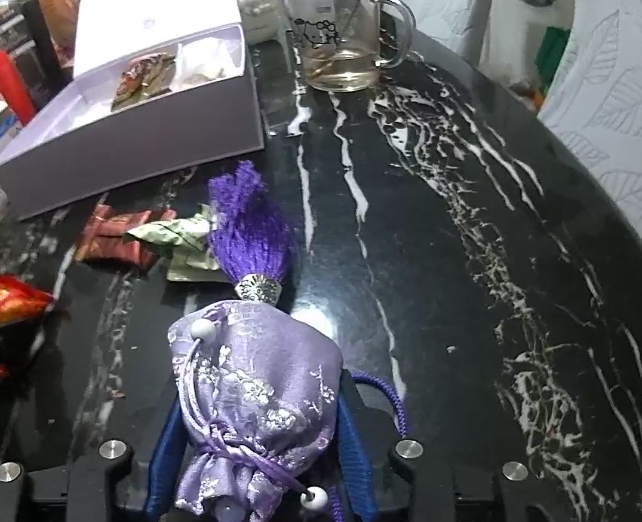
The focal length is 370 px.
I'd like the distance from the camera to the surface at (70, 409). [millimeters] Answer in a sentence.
I'd say 128 mm.
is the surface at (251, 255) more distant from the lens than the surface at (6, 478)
Yes
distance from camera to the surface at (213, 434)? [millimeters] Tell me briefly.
Around 86 mm.
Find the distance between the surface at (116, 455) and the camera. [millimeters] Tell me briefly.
65 mm from the camera.
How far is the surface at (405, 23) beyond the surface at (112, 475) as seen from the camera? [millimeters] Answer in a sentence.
The surface at (405, 23) is farther by 188 mm.
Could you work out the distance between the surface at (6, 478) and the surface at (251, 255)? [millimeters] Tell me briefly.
123 mm or so.
